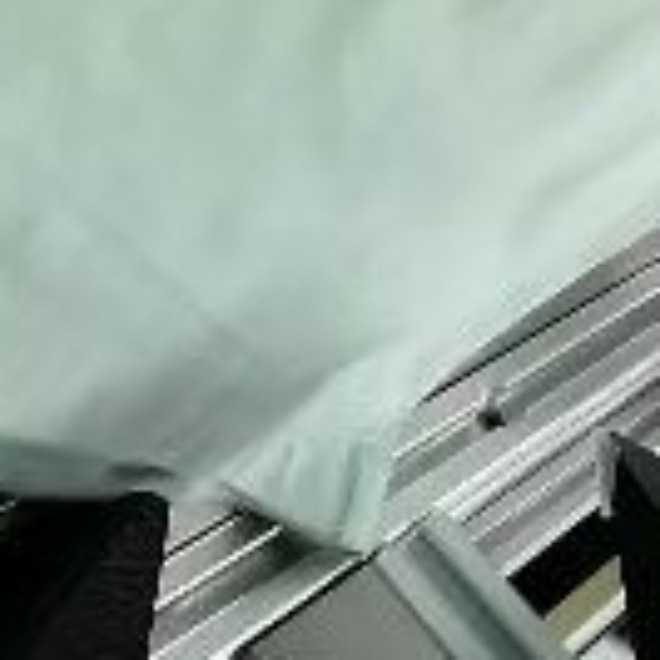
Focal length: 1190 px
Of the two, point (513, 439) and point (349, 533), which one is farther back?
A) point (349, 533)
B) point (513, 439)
B
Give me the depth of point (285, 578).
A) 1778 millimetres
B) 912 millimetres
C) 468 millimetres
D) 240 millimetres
D
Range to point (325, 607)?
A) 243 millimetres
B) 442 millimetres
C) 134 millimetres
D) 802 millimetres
A
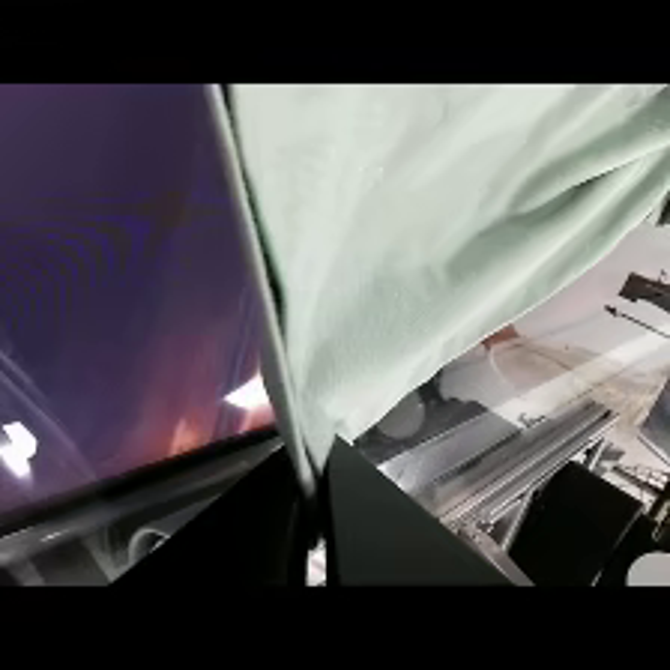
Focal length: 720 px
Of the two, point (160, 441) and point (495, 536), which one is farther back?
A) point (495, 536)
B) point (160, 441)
A
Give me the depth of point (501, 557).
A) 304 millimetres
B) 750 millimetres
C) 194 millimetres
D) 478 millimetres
D
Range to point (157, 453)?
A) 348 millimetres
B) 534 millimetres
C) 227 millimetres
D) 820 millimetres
C
